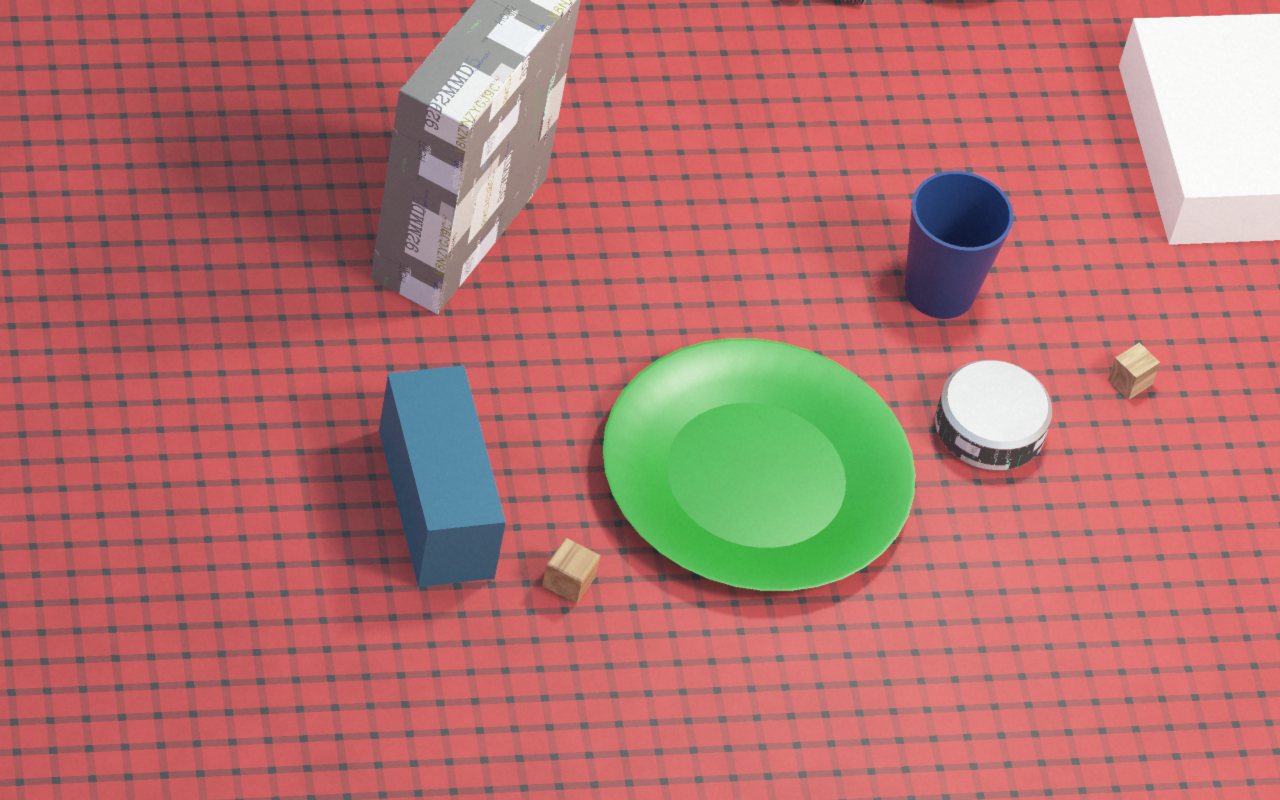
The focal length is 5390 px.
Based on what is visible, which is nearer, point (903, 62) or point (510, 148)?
point (510, 148)

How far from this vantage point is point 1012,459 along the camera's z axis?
159.62 inches

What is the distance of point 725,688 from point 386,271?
434mm

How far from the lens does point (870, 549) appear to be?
13.069ft

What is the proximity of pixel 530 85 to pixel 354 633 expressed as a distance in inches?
17.21

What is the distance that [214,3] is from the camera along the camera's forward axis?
4.248 meters

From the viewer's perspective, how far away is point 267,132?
4.174m

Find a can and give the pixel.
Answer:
(993, 415)

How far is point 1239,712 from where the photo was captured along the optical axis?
3.960 metres

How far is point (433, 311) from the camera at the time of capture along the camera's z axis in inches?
160.85

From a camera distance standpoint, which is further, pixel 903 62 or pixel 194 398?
pixel 903 62

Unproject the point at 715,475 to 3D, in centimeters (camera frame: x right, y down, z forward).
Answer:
(5.6, 5.6, 402.3)

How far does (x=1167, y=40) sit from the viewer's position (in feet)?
14.048

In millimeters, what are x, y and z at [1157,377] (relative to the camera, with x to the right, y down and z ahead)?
(398, -17, 4145)

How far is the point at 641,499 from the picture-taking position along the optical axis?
3.988 meters

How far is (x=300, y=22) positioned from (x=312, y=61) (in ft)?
0.135

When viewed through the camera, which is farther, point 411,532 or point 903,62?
point 903,62

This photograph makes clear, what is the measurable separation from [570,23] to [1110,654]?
61.8cm
